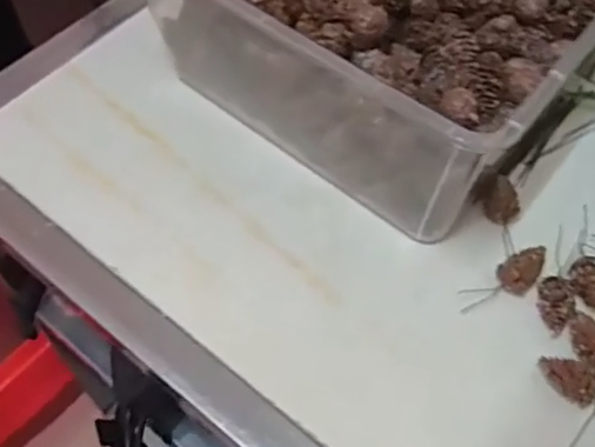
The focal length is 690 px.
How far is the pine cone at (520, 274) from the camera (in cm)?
44.8
